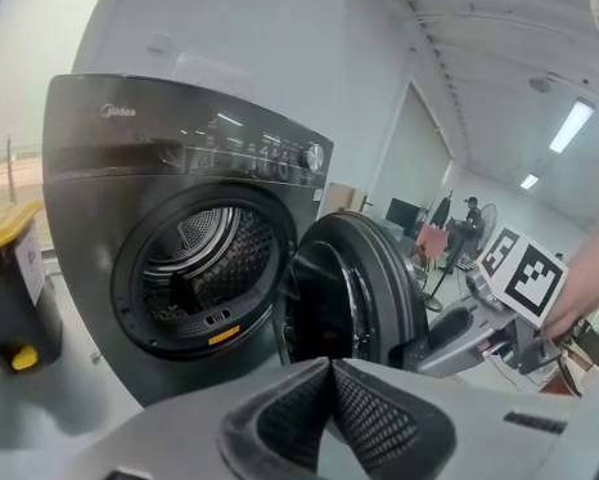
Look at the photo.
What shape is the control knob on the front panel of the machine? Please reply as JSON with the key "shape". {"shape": "round"}
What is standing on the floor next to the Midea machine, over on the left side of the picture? A dark bin with a yellow lid is next to the machine.
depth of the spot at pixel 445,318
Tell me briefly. I'd say 0.20 m.
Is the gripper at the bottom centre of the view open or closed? Closed, with its tips together
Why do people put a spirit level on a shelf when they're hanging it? The bubble in a spirit level shows whether the shelf is truly horizontal.
